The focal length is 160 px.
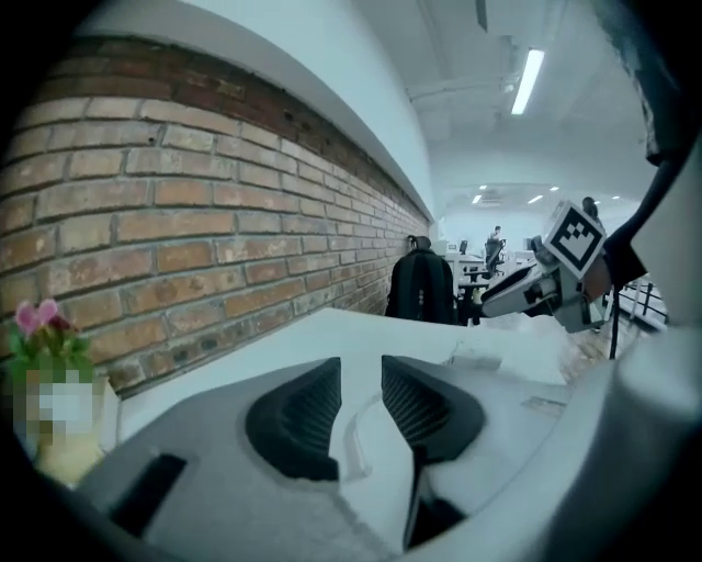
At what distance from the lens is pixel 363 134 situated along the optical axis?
0.561 metres

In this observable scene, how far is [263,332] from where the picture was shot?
1.224 feet

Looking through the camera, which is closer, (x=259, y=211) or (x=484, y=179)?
(x=259, y=211)

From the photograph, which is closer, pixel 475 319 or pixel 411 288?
pixel 411 288

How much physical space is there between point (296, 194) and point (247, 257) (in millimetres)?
238

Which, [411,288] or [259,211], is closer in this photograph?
[259,211]

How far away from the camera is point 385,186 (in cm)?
102.6

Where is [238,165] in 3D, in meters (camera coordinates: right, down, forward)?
(-0.266, -0.261, 0.288)

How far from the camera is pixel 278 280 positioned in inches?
16.12

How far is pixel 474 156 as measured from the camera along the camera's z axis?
2.205 metres

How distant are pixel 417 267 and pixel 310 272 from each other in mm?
530

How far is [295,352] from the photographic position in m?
0.319

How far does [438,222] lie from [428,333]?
3.207m

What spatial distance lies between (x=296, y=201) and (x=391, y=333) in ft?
1.464

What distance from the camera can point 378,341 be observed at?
0.350 meters

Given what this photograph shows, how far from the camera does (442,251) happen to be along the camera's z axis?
2563 millimetres

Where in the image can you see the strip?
(353, 434)

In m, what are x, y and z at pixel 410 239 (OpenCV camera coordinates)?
(0.547, -0.384, 1.550)
